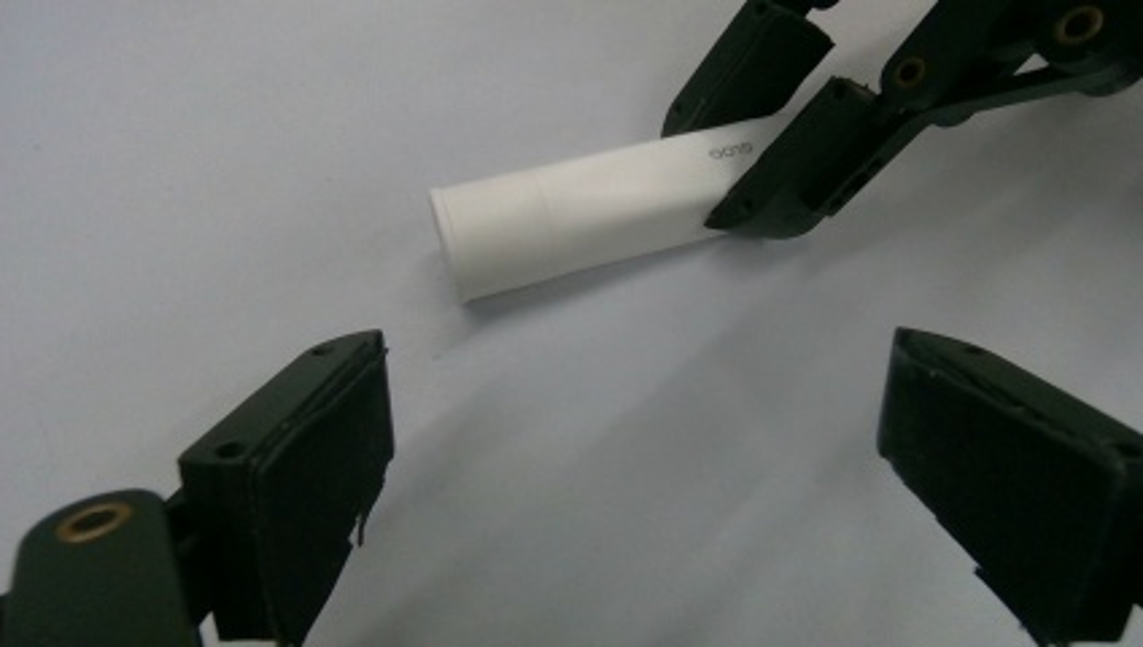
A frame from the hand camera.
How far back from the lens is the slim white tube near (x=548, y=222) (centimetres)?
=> 12.3 cm.
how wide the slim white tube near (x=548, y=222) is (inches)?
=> 0.9 in.
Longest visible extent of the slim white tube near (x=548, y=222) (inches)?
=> 2.6 in.
